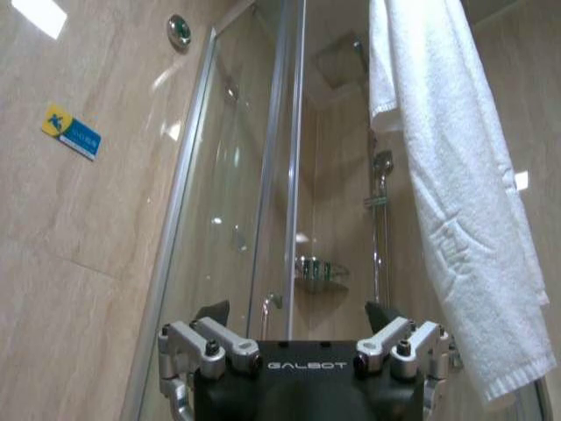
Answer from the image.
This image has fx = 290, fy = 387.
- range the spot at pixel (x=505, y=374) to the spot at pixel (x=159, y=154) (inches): 37.1
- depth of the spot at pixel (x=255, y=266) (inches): 24.9
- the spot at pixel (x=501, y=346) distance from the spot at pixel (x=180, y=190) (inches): 34.1
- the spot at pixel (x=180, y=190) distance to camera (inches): 37.0
